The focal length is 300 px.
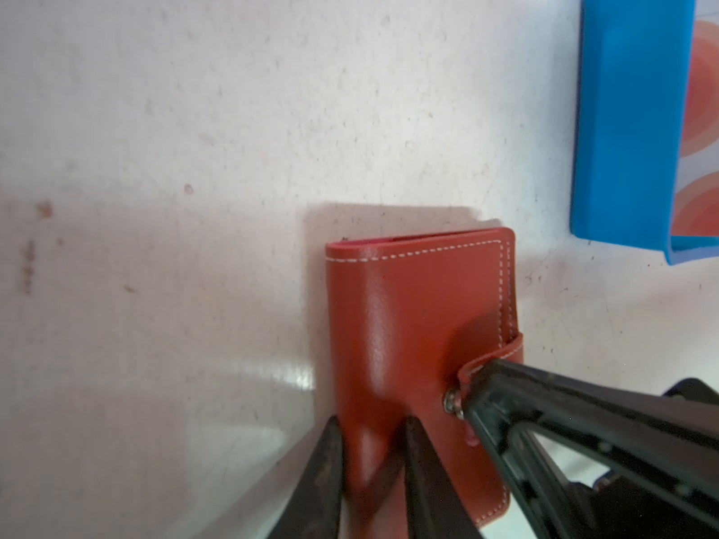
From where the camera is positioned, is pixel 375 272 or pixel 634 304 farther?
pixel 634 304

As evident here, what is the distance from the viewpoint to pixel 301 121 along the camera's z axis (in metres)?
0.083

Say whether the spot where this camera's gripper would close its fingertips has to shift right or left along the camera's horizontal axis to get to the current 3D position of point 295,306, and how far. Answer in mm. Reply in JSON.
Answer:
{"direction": "left", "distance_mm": 22}

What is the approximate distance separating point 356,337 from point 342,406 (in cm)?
2.0

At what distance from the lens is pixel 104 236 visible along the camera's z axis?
68 mm

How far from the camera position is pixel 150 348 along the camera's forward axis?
0.074 m

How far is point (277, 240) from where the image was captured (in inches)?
3.31

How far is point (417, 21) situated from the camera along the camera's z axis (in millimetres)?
96

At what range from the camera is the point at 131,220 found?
0.229ft

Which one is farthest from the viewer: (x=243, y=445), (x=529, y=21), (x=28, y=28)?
(x=529, y=21)

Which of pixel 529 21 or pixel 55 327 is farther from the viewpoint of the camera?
pixel 529 21

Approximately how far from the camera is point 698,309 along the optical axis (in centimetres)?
24.9

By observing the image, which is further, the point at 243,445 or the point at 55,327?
the point at 243,445

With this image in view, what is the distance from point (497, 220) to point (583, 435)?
0.075 m

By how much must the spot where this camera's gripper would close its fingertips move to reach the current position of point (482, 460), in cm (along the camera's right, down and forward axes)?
(4.0, 1.5, 1.2)

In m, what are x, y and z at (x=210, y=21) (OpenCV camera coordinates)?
(-0.035, -0.054, 0.072)

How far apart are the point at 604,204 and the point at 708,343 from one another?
27.8cm

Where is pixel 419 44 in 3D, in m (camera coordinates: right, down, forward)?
(0.020, -0.069, 0.097)

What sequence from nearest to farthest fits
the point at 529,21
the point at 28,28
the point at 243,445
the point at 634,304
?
the point at 28,28 < the point at 243,445 < the point at 529,21 < the point at 634,304

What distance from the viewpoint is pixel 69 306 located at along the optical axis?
0.067 meters

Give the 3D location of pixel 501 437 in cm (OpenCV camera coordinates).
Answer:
(4.2, 4.6, 8.7)

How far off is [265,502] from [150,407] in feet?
0.141

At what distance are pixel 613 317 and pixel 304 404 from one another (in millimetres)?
192

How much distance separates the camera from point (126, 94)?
0.067 metres

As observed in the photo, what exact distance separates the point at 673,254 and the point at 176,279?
6.85 inches

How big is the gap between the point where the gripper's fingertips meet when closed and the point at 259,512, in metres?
0.037

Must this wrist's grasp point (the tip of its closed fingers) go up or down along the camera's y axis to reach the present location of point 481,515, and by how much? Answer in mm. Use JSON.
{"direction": "down", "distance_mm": 34}
